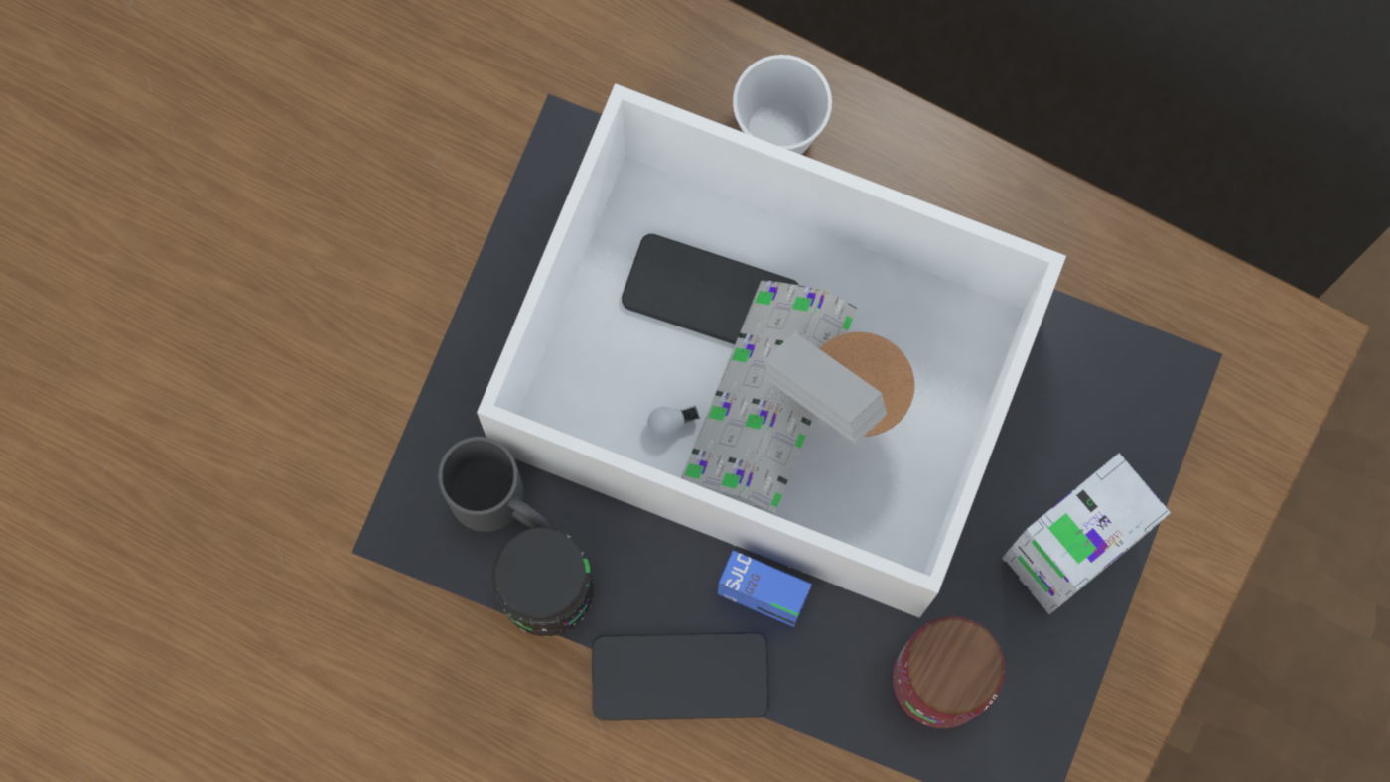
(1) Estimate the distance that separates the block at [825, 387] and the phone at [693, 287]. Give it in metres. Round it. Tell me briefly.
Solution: About 0.2 m apart.
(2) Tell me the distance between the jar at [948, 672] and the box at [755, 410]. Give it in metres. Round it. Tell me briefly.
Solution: Estimated: 0.3 m.
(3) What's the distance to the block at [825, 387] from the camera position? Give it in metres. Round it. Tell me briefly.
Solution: It's 2.2 m away.
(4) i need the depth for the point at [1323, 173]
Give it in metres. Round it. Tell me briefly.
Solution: Approximately 2.7 m.
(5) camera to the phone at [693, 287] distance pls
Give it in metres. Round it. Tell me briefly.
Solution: About 2.4 m.
